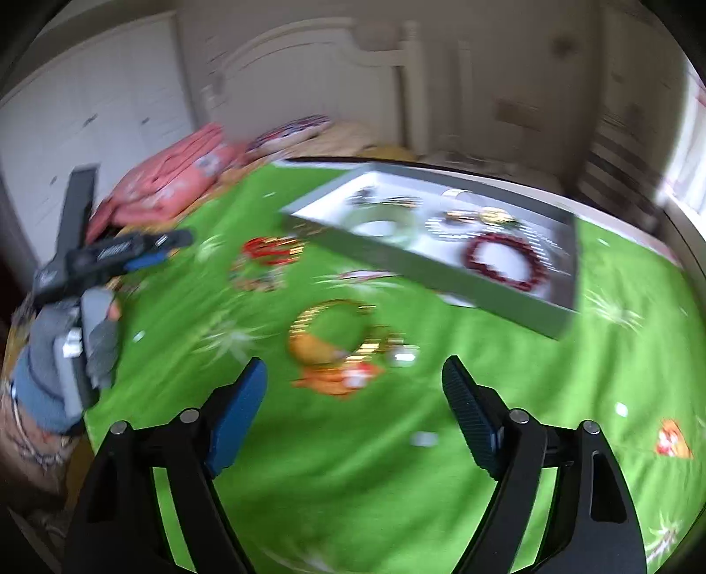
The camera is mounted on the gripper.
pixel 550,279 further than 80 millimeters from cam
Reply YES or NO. YES
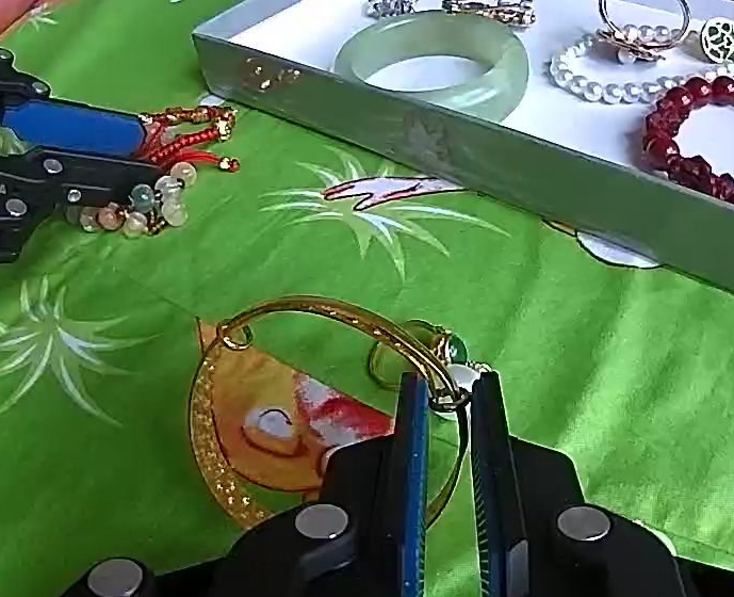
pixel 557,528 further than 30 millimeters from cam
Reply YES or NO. YES
